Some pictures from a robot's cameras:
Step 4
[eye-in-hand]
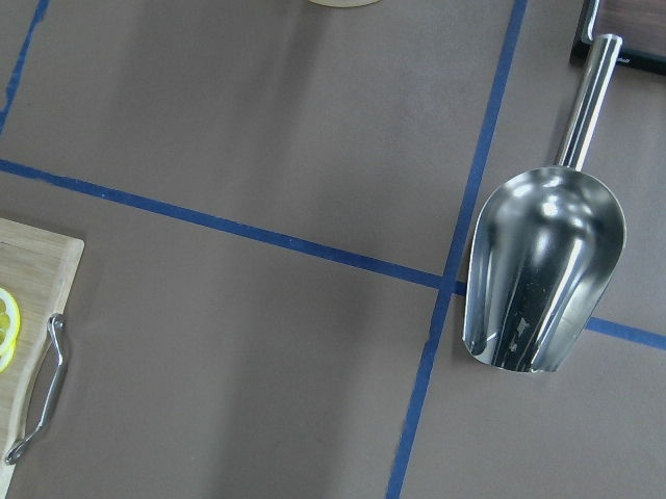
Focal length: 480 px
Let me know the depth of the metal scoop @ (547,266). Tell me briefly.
Maybe 333mm.

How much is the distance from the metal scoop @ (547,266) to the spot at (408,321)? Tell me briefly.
105mm or so.

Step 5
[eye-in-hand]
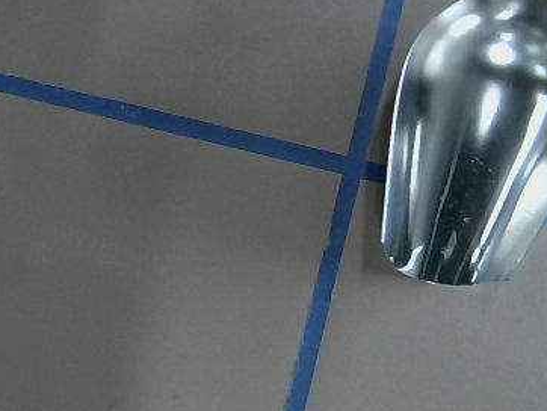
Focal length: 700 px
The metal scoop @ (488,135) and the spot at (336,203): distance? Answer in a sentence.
They're about 81mm apart.

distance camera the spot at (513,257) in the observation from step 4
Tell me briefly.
Approximately 338mm.

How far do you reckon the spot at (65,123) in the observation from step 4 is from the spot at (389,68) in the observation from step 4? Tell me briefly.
Roughly 275mm.

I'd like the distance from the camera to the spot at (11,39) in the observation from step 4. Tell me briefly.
Estimated at 418mm.

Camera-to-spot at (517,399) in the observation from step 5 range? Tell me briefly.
377mm from the camera.

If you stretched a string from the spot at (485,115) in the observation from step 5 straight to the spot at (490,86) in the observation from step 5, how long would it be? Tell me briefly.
Around 14mm, point to point.

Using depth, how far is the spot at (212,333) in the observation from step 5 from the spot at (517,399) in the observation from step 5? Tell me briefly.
162mm

